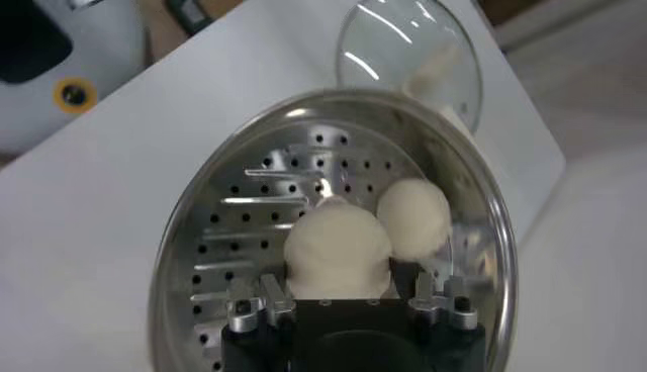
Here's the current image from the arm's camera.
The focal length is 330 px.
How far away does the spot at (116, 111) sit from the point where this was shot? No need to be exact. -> Roughly 0.37 metres.
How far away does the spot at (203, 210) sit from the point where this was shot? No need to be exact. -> Roughly 0.26 metres.
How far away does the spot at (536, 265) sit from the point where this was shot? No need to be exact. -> Roughly 0.58 metres.
